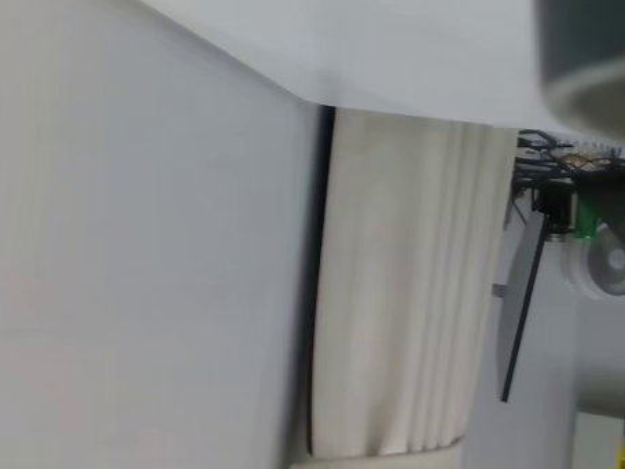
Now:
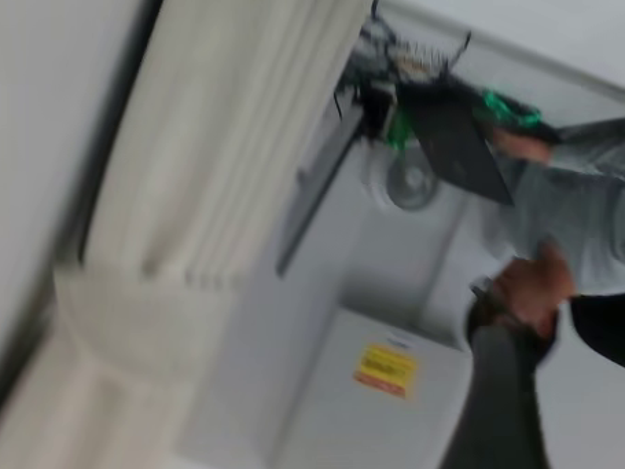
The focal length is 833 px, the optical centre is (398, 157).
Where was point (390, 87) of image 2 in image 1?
[566, 179]
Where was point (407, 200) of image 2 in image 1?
[616, 284]
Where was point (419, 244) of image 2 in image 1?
out of view
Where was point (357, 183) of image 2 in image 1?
[560, 278]
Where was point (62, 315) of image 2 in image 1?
out of view
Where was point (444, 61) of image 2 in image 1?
[610, 149]
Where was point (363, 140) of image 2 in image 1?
[553, 238]
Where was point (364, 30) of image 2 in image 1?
[523, 140]
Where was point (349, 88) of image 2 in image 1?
[526, 190]
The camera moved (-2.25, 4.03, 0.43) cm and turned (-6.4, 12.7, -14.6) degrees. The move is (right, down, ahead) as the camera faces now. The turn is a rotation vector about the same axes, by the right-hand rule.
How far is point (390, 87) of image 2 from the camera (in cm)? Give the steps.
Match in image 1: (566, 179)
Lens distortion: small
With the camera's turn undone = (566, 179) rotated by (6.4, -12.7, 14.6) degrees = (382, 105)
Disparity in y = 105 − 87 = 18 px
Pixels from centre = 105 − 157 = -52 px
Depth = (focal length × move down − pixels from centre × move ahead) / disparity = (833 × 4.03 − (-52) × 0.43) / 18 = (3356.99 − (-22.36)) / 18 = 3379.35 / 18 = 187.7 cm
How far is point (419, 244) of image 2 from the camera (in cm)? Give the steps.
Match in image 1: out of view, so can't triangulate
Depth ≈ 272.4 cm
